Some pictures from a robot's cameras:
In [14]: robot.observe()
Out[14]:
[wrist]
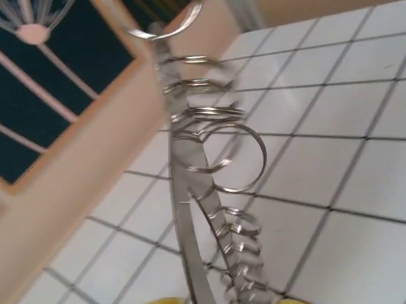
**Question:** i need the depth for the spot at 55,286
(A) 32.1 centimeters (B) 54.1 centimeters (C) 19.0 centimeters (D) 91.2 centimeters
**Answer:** (B)

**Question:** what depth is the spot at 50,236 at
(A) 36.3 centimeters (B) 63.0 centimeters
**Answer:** (B)

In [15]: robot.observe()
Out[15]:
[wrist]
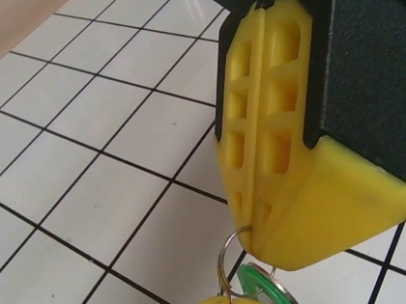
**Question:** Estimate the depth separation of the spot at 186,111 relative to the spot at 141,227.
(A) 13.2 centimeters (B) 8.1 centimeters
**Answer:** (B)

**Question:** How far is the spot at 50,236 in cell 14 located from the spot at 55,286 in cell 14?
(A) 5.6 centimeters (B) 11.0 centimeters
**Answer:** (B)

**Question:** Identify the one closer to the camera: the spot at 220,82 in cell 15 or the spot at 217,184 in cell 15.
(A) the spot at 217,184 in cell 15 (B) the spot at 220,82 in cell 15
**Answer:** (B)

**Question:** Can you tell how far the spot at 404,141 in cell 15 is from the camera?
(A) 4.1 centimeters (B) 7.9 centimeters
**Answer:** (B)

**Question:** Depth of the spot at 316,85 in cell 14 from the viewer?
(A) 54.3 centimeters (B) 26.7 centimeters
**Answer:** (A)

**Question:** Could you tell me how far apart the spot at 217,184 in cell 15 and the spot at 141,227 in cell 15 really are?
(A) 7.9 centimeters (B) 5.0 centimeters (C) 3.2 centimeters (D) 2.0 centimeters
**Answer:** (A)

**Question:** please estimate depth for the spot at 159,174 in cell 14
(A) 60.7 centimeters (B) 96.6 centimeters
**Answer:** (A)

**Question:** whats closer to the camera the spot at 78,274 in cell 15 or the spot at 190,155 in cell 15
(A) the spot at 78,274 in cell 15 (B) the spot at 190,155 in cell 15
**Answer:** (A)

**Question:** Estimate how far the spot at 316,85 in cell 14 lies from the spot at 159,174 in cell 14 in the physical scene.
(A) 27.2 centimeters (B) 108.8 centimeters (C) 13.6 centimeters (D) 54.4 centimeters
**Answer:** (A)

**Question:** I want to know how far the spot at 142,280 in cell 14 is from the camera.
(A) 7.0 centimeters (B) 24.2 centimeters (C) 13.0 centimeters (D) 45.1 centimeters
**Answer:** (D)

